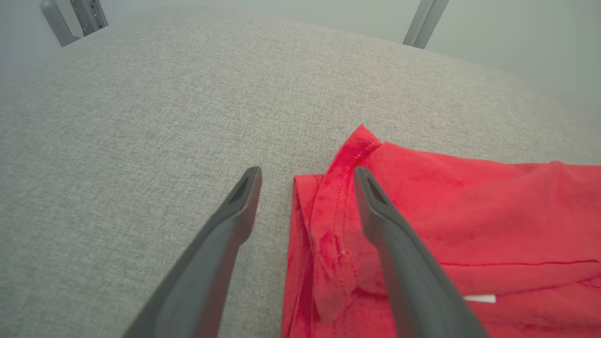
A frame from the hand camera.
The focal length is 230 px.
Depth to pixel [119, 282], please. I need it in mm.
110
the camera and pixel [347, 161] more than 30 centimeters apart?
No.
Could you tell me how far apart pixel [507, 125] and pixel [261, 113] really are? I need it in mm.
246
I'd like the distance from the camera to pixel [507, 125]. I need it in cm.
22.6
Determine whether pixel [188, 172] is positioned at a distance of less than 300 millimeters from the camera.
Yes.
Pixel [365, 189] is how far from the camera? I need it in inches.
3.6
